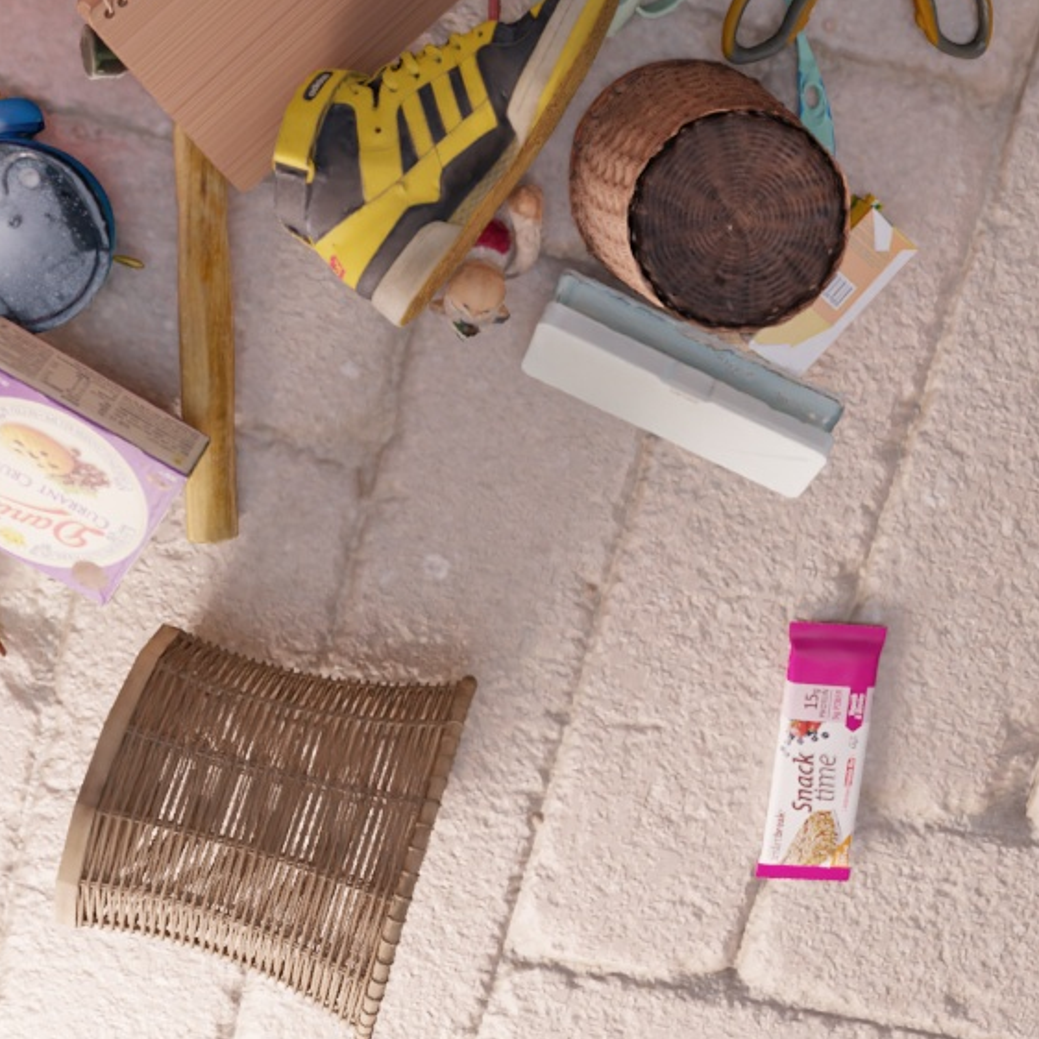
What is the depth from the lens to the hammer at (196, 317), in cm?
103.2
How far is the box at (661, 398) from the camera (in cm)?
105.8
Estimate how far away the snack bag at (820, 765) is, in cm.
118.5
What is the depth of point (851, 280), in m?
1.056
